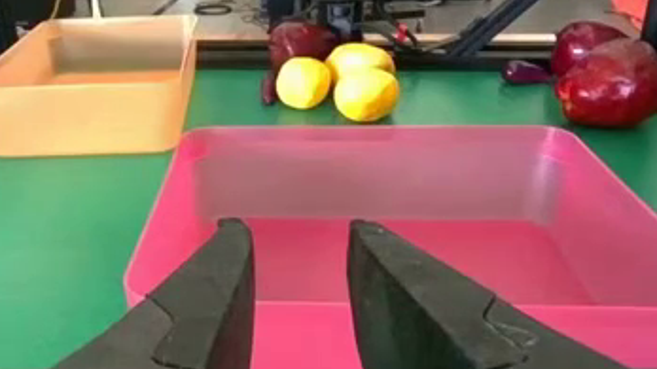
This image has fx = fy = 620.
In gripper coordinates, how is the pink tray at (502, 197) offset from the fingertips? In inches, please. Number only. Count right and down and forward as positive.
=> [6.5, 5.0, 11.2]
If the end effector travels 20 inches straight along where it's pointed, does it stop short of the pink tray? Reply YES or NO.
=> NO.
